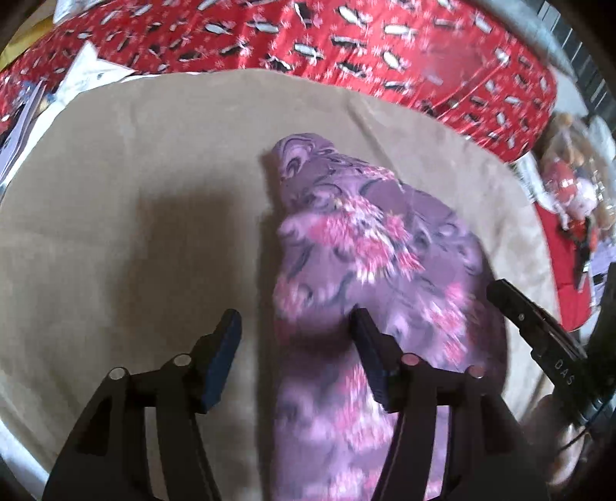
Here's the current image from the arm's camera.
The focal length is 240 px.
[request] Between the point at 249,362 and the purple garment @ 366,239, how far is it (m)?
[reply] approx. 0.102 metres
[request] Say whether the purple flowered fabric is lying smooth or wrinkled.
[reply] The purple flowered fabric is wrinkled.
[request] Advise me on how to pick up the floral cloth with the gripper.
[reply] Pinch a raised fold of the cloth gently between the fingers and lift slowly so it doesn't snag or slip.
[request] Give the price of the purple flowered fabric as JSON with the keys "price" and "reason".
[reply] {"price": null, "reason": "The photo can't show what the fabric cost."}
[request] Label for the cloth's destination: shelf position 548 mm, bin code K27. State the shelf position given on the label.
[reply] The label gives the shelf position as 548 mm.
